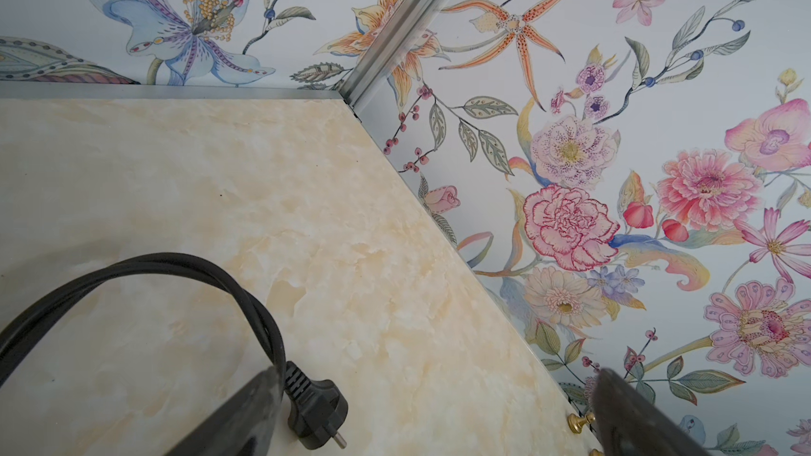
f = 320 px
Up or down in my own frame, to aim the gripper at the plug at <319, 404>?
down
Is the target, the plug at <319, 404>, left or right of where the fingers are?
left
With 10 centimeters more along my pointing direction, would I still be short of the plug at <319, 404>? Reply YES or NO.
NO
